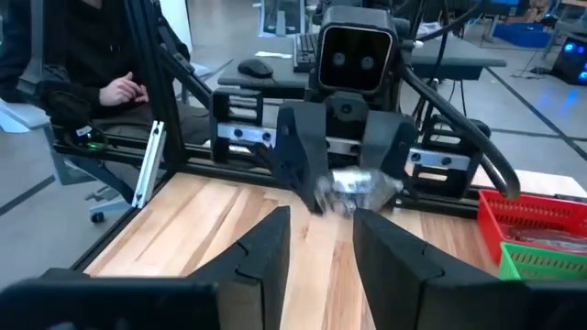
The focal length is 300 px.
Say the depth of the surface at [455, 77]. I need it in cm.
83.1 centimetres

Please determine how far apart the surface at [449, 155] and the surface at [481, 305] are. I need it in cm.
17.5 centimetres

What depth does the camera see the surface at [70, 250] at? I need it in cm.
146.3 centimetres

Report the depth value at the surface at [449, 155]. I need it in cm.
19.8 centimetres

What's the depth to the surface at [550, 22]? I need it in cm.
426.3 centimetres

Measure the straight-line distance from the surface at [522, 212] to the surface at [70, 250]. I need it in cm.
181.0 centimetres

Quick one: depth of the surface at [337, 224]? I need it in cm.
47.9 centimetres

So how far away from us is the surface at [522, 212] in this picture? I need it in cm.
45.9 centimetres

